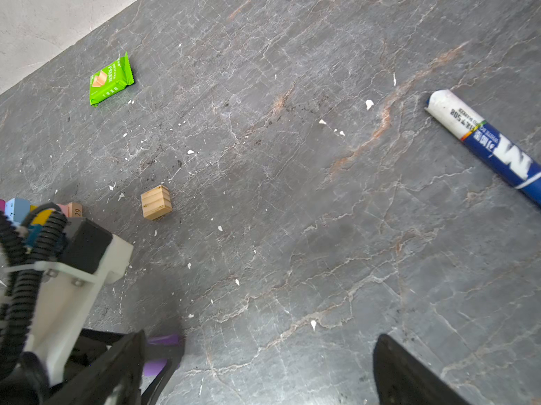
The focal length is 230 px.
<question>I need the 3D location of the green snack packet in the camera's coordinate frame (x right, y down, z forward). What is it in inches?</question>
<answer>(-8.9, -7.3, 14.1)</answer>
